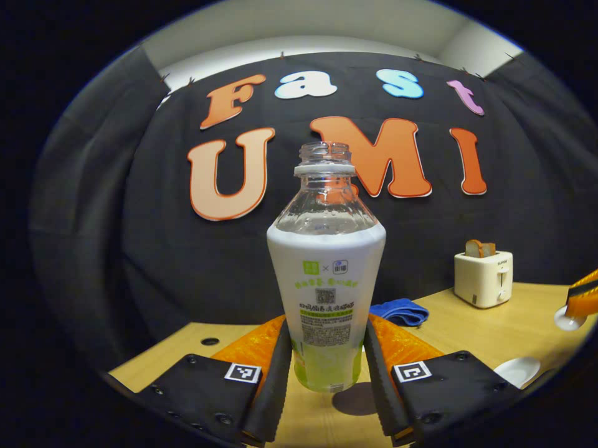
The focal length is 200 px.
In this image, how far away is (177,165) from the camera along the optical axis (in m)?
0.570

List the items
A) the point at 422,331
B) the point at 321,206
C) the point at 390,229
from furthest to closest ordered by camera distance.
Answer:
1. the point at 390,229
2. the point at 422,331
3. the point at 321,206

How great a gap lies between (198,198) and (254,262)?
0.871 ft

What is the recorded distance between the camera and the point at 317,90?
1.953 ft

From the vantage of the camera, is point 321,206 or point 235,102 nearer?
point 321,206

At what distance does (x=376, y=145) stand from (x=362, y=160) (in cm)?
7.8

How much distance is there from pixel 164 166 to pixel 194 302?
52.8 centimetres

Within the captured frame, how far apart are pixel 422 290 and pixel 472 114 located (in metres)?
0.814

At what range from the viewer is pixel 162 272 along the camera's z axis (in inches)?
19.69

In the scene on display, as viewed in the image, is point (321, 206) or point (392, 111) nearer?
point (321, 206)

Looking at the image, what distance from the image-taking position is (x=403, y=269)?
0.483m

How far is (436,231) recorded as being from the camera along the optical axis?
49.6 cm

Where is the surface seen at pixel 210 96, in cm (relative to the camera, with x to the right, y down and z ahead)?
(-43.6, -66.3, 67.0)

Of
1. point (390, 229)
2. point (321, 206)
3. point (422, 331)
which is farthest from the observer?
point (390, 229)

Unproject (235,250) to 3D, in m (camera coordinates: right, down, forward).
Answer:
(-0.171, 0.078, 0.507)

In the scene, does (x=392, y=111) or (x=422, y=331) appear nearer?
(x=422, y=331)

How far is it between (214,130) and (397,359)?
2.590ft

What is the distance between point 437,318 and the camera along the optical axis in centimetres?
34.7

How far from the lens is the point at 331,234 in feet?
0.254

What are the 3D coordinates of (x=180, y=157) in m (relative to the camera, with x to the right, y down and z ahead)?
(-0.425, -0.263, 0.580)

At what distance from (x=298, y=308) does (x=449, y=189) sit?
0.642 metres

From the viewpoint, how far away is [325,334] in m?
0.092

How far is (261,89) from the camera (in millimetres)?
627
